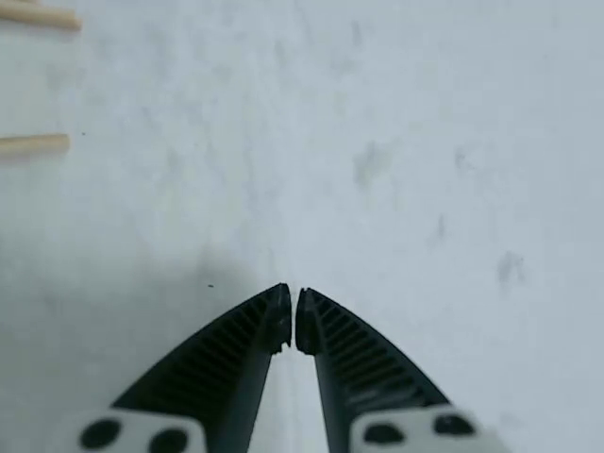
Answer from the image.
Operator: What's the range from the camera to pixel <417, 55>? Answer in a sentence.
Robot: Seen from the camera, pixel <417, 55> lies at a depth of 20.8cm.
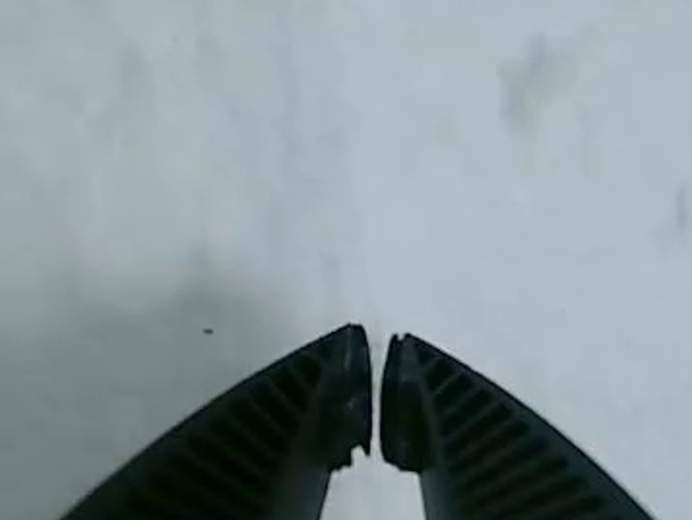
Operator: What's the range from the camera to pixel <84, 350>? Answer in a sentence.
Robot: Seen from the camera, pixel <84, 350> lies at a depth of 15.6cm.
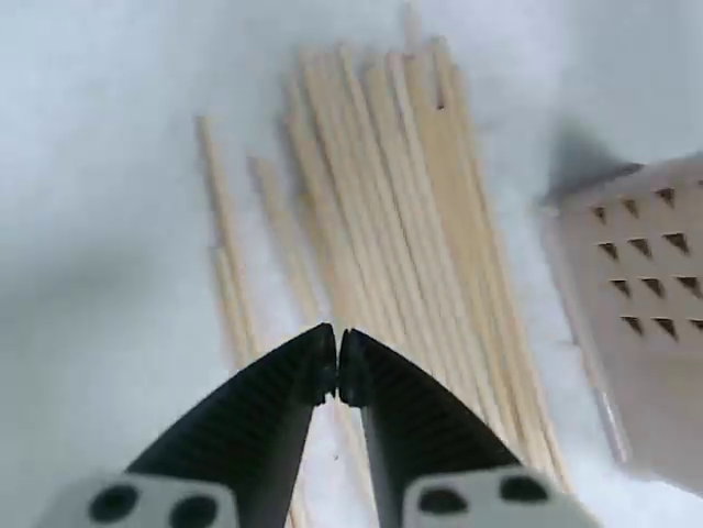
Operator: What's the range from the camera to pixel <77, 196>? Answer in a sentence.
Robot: Seen from the camera, pixel <77, 196> lies at a depth of 18.0cm.
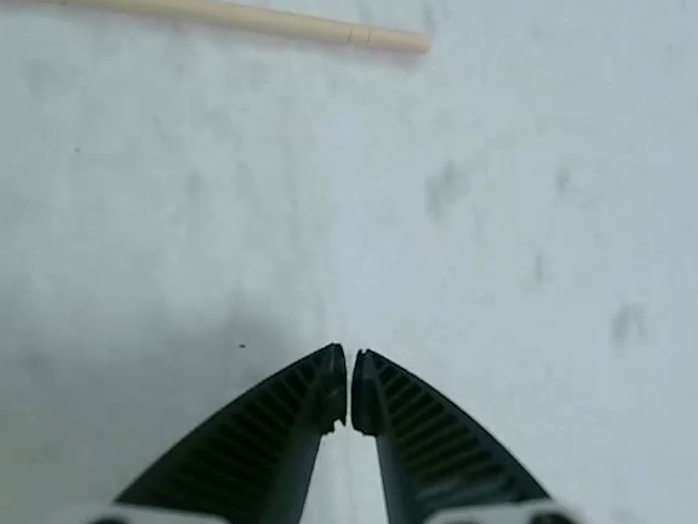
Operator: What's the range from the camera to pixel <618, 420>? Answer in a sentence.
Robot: Seen from the camera, pixel <618, 420> lies at a depth of 20.1cm.
